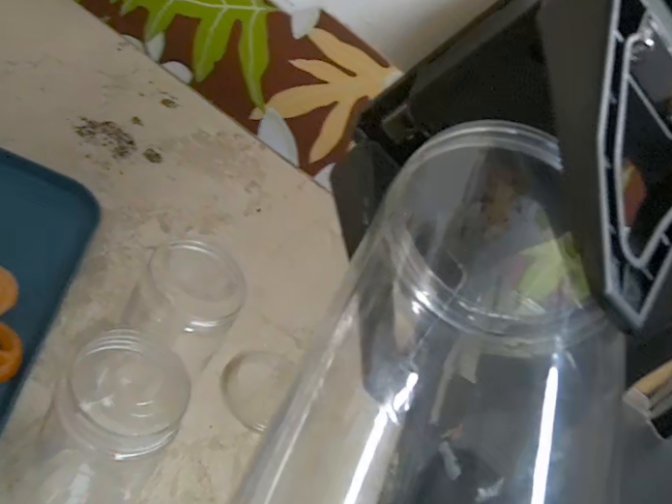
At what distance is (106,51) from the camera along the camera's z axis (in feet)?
2.42

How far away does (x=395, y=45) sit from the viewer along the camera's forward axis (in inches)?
7.85

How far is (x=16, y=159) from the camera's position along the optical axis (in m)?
0.55

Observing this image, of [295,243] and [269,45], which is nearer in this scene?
[295,243]

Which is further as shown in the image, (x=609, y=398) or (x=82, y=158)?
(x=82, y=158)

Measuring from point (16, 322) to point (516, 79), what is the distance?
0.40m

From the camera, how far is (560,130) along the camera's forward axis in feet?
0.45

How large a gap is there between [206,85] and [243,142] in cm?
14.3

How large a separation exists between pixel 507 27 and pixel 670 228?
0.07 metres

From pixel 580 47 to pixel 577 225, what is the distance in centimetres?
4.1

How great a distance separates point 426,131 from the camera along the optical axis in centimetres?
19.7

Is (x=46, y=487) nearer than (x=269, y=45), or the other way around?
(x=46, y=487)

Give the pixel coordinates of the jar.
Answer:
[422,475]

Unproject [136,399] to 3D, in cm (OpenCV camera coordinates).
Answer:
(-10.0, 7.0, 34.1)

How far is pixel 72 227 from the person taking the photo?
1.777ft

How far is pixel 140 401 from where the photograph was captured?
0.34 metres

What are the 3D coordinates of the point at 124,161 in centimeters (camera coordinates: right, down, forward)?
(-19.8, -8.1, 63.2)

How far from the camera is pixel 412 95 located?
192 mm
